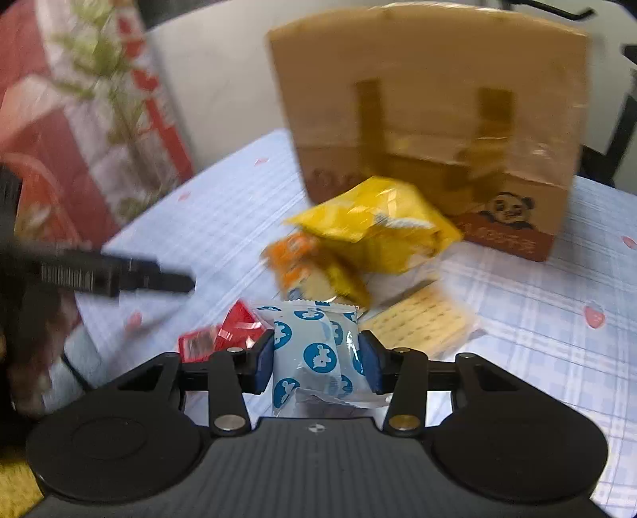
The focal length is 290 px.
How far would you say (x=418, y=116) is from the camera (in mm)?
213

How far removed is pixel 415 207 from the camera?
20.6 centimetres

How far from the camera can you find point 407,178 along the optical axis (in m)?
0.259

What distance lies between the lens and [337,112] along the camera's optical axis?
0.258 metres

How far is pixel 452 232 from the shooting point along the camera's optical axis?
0.848 ft

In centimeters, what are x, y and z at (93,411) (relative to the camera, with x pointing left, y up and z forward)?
(5.2, -3.4, 4.8)

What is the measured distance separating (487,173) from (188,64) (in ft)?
3.730

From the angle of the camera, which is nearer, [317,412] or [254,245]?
[317,412]

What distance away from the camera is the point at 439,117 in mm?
203

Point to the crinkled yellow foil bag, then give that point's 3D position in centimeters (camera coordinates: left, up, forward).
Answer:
[374, 227], at (-4.1, 2.7, 20.7)

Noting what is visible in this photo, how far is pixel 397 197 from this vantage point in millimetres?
216

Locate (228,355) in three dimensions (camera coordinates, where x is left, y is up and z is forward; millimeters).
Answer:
(28, -29, 90)

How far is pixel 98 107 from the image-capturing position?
552 mm

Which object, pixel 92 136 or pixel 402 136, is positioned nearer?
pixel 402 136

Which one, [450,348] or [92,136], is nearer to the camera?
[450,348]

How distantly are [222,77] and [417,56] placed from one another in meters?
1.040

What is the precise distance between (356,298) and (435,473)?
7.31 inches

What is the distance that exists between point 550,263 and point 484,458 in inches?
10.48
